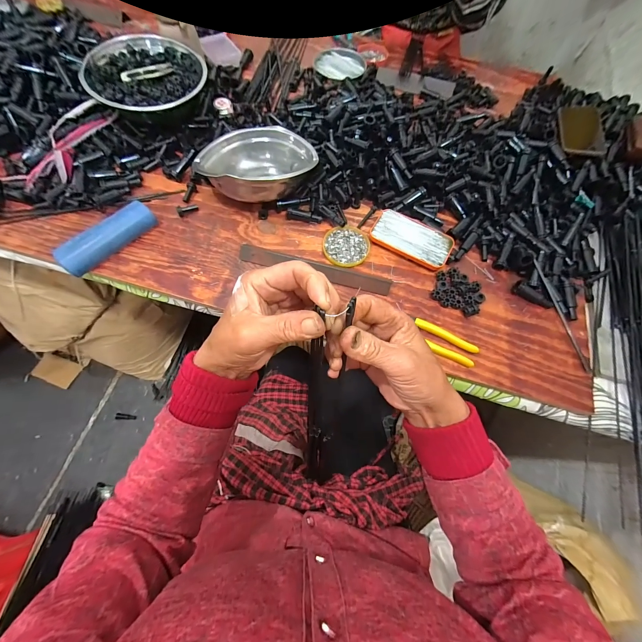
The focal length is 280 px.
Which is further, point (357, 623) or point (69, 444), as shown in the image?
point (69, 444)

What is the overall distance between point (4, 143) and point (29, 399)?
104.0cm

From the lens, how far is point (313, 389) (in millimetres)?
554

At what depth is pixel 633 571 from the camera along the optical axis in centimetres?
50.9

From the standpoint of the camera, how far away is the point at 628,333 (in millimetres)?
485

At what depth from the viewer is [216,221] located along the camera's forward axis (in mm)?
543

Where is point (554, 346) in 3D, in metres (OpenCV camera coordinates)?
(0.394, 0.042, 0.479)

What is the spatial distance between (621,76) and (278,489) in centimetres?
152.0

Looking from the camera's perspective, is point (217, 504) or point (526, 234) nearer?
point (217, 504)

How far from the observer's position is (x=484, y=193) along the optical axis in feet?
1.812

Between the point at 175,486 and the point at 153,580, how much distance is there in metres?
0.066

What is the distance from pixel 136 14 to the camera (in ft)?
2.674

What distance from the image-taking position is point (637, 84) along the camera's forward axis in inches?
32.55

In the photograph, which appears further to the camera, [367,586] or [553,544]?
[553,544]

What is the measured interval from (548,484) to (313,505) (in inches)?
27.74

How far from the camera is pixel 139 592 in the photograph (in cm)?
21.3

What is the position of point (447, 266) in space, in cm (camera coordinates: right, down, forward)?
(23.0, -10.0, 51.9)

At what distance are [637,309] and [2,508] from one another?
1.836 m

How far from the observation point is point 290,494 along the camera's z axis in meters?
0.427

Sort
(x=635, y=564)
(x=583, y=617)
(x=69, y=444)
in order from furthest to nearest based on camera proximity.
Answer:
(x=69, y=444), (x=635, y=564), (x=583, y=617)

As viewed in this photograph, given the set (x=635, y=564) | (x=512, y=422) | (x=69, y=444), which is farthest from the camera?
(x=69, y=444)

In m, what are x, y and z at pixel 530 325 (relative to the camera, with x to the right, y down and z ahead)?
(0.357, 0.008, 0.483)

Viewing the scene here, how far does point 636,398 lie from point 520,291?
0.774ft
